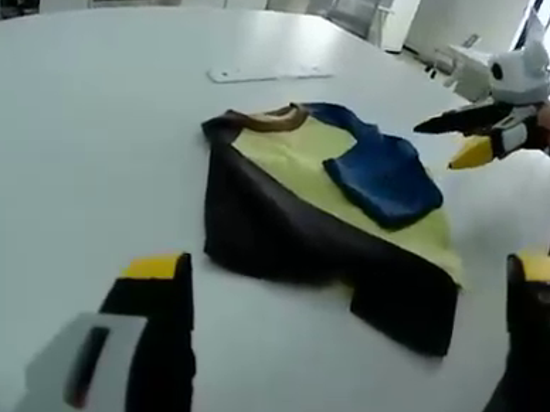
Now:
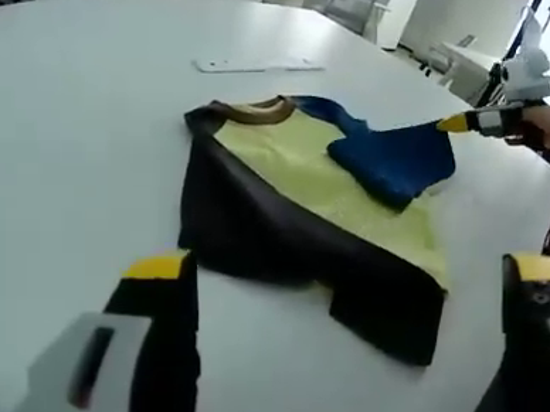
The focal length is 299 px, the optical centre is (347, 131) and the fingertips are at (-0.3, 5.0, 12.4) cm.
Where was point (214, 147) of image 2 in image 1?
[233, 156]
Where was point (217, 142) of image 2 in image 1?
[236, 150]
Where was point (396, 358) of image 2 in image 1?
[414, 349]
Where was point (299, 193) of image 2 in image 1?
[318, 197]
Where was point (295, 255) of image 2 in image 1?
[317, 256]
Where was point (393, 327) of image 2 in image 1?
[410, 321]
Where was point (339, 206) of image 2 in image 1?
[356, 208]
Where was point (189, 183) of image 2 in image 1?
[210, 191]
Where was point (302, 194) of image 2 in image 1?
[321, 198]
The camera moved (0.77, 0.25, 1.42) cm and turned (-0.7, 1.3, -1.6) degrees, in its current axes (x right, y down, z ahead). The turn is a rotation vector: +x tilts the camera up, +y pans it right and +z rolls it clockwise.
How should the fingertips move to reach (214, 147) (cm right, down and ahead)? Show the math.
Same point in image 1: (233, 156)
Lens distortion: too large to triangulate
Depth by eye ≈ 29.5 cm
Right of the camera ≈ -14.1 cm
Down from the camera ≈ 1.7 cm
From the fingertips = (right, down, depth) - fingertips = (-14.1, 1.7, 29.5) - (-0.3, 5.0, 12.4) = (-13.8, -3.3, 17.1) cm
Between the fingers? no
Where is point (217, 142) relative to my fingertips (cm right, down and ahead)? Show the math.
Same point in image 1: (236, 150)
Lens distortion: too large to triangulate
Depth by eye ≈ 30.6 cm
Right of the camera ≈ -14.2 cm
Down from the camera ≈ 1.2 cm
From the fingertips = (right, down, depth) - fingertips = (-14.2, 1.2, 30.6) - (-0.3, 5.0, 12.4) = (-13.9, -3.8, 18.2) cm
Between the fingers? no
